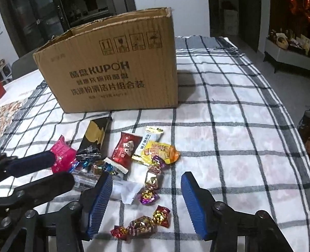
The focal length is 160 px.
Along the camera's viewing axis, the cardboard box at (116, 63) is 8 inches out.
The depth of the foil-wrapped candy at (142, 223) is 5 inches.
The checked desk at (233, 135) appears at a camera distance of 8 inches.
From the lens, the spot at (104, 224) is about 6 inches away.
How much farther the spot at (34, 142) is than the spot at (41, 189) from the camera: 7 inches.
Of the spot at (229, 237) and the spot at (240, 51), the lower depth value goes to the spot at (229, 237).
Looking at the spot at (167, 3) and the spot at (110, 67), the one further back is the spot at (167, 3).
